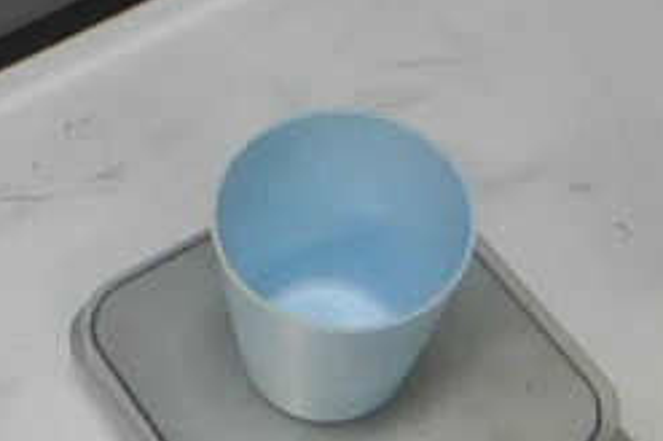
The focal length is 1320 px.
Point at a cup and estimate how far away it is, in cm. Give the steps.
Position in the image: (342, 213)
Edge pixels: (261, 389), (394, 122)
Apparent span = √((394 - 261)² + (389 - 122)²) = 298 px
Physical span ≈ 9.2 cm
Distance from the camera = focal length · physical span / apparent span = 1320 · 9.2 / 298 = 40.8 cm
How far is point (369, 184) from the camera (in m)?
0.40
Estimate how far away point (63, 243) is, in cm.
50.5
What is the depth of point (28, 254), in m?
0.50
